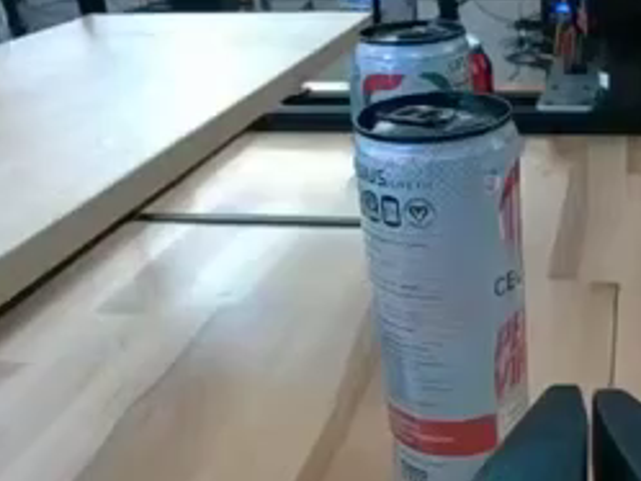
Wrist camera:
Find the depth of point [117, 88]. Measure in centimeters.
~40.7 cm
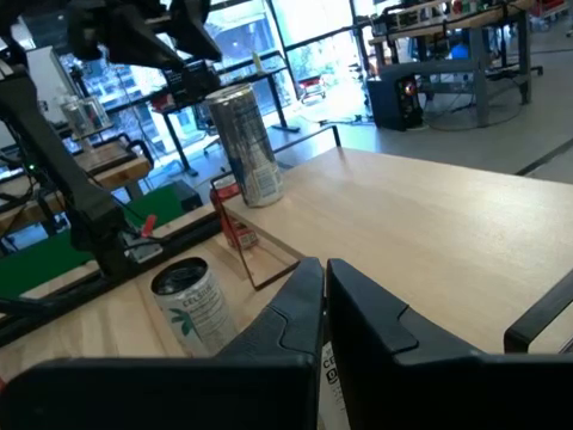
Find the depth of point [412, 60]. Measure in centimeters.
~357.6 cm
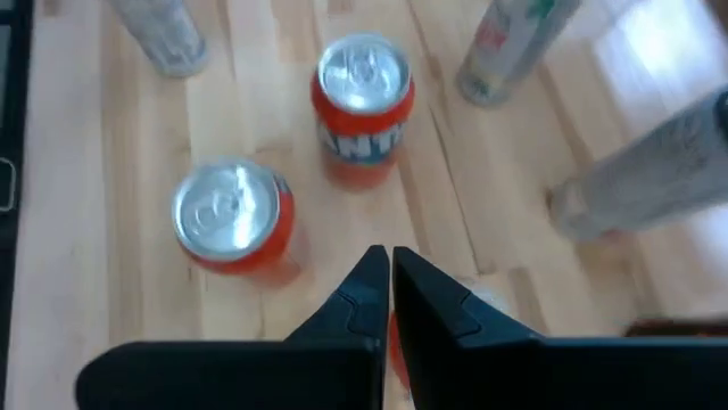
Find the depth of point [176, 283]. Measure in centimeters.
~29.2 cm
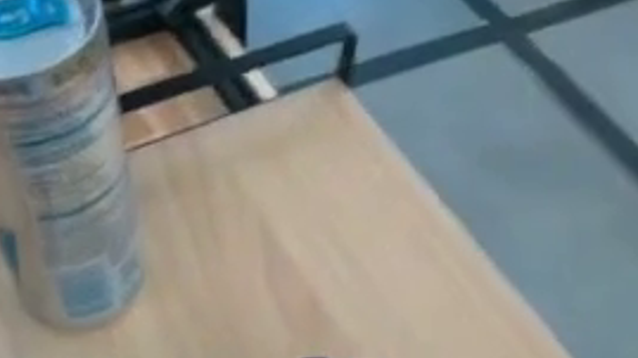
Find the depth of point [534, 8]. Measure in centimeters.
~216.7 cm
